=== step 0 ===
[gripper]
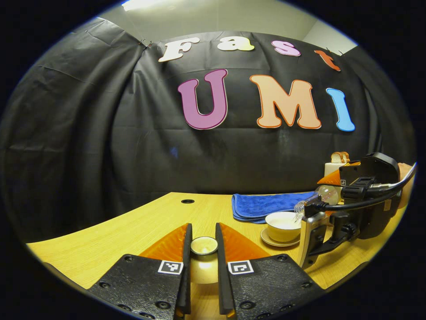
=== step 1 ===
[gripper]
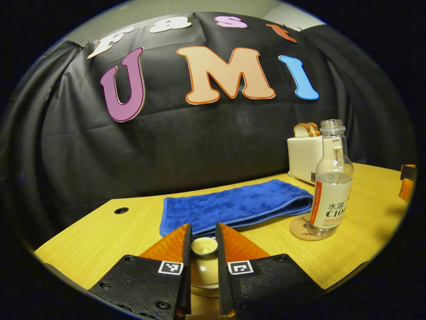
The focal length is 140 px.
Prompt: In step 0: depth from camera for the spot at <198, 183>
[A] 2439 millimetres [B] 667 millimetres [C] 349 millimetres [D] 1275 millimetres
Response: [B] 667 millimetres

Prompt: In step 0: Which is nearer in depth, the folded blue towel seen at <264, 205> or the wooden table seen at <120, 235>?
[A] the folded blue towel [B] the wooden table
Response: [B] the wooden table

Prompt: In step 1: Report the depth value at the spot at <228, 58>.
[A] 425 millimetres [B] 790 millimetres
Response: [A] 425 millimetres

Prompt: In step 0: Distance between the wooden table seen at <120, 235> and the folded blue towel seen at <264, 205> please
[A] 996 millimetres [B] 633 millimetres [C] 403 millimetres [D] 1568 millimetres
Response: [C] 403 millimetres

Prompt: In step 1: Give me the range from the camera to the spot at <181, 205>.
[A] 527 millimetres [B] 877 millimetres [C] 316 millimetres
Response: [C] 316 millimetres

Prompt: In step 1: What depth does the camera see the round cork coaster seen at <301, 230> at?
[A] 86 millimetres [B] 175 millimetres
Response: [B] 175 millimetres

